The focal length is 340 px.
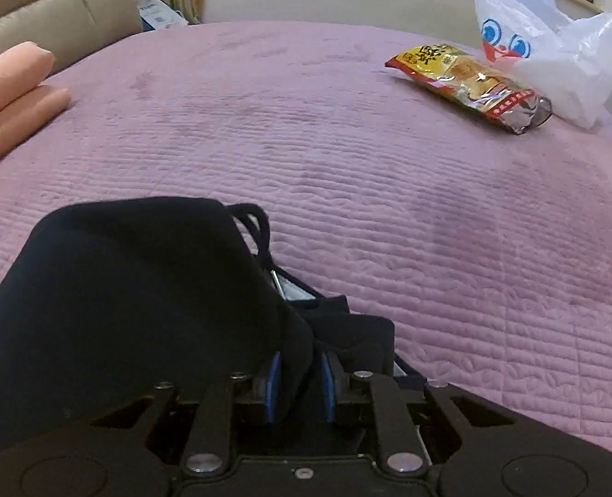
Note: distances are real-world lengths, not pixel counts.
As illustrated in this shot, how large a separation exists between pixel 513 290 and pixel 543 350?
0.178 ft

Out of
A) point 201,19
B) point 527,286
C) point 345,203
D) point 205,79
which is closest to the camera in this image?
point 527,286

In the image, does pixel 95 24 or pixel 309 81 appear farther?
pixel 95 24

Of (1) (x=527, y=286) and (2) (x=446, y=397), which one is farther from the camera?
(1) (x=527, y=286)

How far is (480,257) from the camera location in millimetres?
248

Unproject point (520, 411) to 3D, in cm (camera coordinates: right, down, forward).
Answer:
(13.2, 9.6, 16.0)

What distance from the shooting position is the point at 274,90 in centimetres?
49.1

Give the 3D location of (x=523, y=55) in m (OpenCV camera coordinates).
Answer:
(0.466, -0.432, 0.539)

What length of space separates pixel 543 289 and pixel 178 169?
0.37 meters

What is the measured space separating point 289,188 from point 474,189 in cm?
18.4

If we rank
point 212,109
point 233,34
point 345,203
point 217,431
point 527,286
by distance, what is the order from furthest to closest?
1. point 233,34
2. point 212,109
3. point 345,203
4. point 527,286
5. point 217,431

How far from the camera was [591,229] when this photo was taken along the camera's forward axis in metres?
0.28

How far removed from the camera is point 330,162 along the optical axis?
33.8 centimetres

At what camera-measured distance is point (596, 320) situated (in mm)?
199

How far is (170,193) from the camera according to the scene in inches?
12.33

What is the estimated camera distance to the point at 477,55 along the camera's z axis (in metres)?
0.74

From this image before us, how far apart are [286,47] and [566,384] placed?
814 millimetres

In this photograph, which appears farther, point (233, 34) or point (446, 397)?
point (233, 34)

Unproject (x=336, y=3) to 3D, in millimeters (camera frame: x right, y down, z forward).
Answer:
(154, -1250, 1393)

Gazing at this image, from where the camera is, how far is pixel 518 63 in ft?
1.67

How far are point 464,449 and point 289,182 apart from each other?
287 mm

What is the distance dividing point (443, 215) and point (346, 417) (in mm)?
241

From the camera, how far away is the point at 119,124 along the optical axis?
45.5cm
